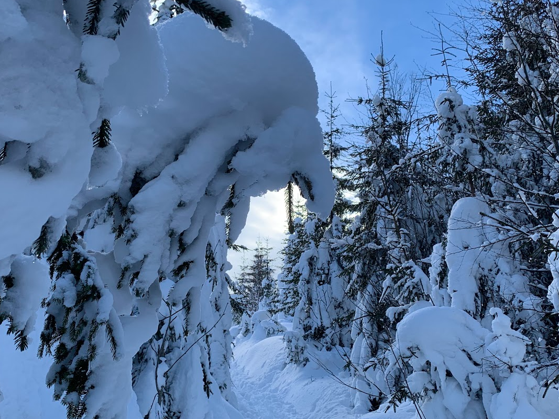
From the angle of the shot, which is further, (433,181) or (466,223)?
(433,181)

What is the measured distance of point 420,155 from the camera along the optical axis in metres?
9.70

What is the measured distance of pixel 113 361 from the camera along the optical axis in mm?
2512

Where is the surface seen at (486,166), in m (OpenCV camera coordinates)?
(4.24, -0.88, 9.01)

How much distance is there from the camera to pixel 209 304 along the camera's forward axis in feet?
21.7

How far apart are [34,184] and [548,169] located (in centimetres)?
1039

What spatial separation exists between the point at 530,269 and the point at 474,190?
5.33 feet

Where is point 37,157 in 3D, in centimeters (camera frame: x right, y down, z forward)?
(-72, -15, 129)

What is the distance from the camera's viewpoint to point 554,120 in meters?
6.76

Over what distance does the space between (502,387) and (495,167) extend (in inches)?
224

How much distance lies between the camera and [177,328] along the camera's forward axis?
5785mm

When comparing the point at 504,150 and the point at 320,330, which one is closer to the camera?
the point at 504,150

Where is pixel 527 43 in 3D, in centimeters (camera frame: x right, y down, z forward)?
(374, -251, 666)

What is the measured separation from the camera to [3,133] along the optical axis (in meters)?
1.20

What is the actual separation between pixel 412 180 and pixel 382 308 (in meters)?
3.29

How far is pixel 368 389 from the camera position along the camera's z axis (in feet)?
37.9

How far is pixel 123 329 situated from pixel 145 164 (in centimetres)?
104

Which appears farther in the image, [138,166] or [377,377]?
[377,377]

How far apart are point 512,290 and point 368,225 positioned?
4079mm

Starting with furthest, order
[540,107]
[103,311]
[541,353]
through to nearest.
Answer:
[541,353], [540,107], [103,311]

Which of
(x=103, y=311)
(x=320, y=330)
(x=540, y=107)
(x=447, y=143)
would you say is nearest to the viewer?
(x=103, y=311)

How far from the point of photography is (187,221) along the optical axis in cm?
244

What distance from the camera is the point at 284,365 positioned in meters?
17.1
